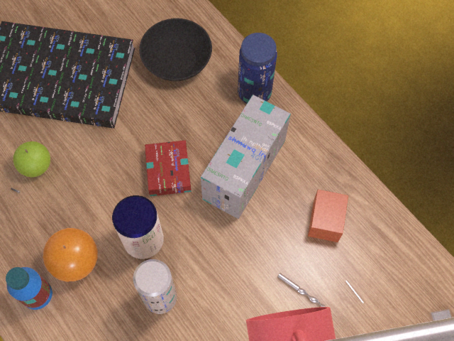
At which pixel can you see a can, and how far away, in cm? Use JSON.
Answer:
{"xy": [155, 285], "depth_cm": 88.9}

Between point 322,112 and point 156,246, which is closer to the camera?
point 156,246

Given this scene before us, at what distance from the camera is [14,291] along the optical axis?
3.042 ft

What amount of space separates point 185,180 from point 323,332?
52.1 cm

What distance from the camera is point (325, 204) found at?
102.9cm

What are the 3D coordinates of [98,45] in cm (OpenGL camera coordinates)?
(-23.2, 22.7, -116.9)

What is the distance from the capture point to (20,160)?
3.453 ft

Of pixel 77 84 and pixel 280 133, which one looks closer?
pixel 280 133

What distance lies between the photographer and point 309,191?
3.575ft

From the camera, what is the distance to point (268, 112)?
3.390 feet

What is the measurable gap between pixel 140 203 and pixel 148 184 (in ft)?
0.381

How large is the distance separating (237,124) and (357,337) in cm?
54.4

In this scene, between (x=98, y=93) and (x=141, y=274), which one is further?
(x=98, y=93)

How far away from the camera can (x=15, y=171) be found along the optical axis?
3.609 feet

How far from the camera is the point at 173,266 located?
1037mm

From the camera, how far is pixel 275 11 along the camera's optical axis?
2.022 metres

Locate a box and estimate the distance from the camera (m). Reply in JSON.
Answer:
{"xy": [245, 156], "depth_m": 1.003}

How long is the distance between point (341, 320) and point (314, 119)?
1.153 ft

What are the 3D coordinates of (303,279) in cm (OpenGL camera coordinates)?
(12.2, -17.4, -103.1)
